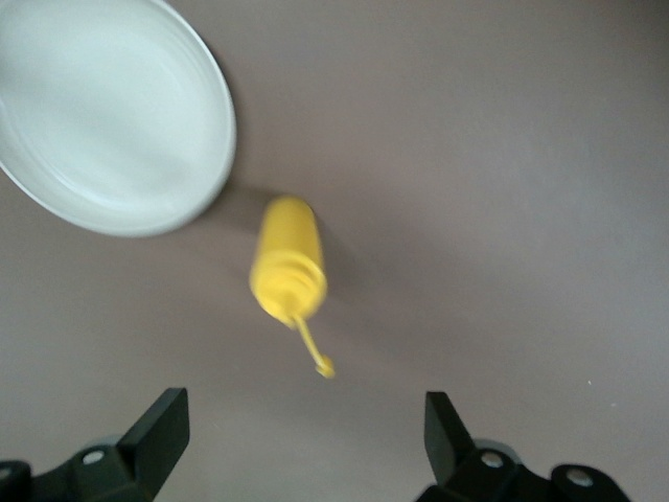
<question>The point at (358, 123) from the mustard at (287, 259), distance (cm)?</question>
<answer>around 15.7 cm</answer>
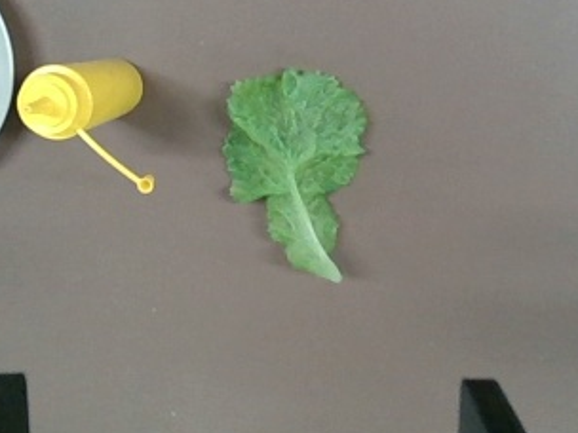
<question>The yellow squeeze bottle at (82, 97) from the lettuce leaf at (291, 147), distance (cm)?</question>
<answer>around 17.7 cm</answer>
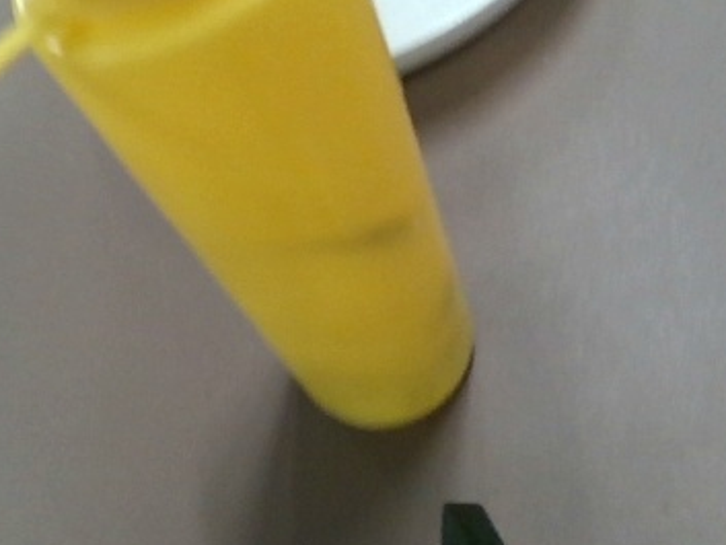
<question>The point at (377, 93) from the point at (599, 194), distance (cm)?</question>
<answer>around 11.8 cm</answer>
